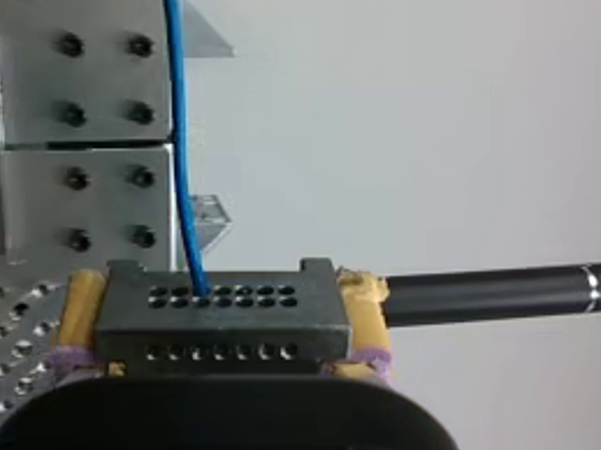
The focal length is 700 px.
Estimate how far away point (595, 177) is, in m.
0.405
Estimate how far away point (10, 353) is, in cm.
33.7
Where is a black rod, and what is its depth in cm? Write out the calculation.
Position in the image: (532, 288)
Edge pixels: (543, 268), (546, 314)
Size in the image = √((546 − 543)² + (314 − 268)²) = 46 px
Actual size ≈ 2.7 cm
Distance = focal length × actual size / size in the image = 700 × 2.7 / 46 = 41.1 cm
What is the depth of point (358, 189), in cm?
38.6
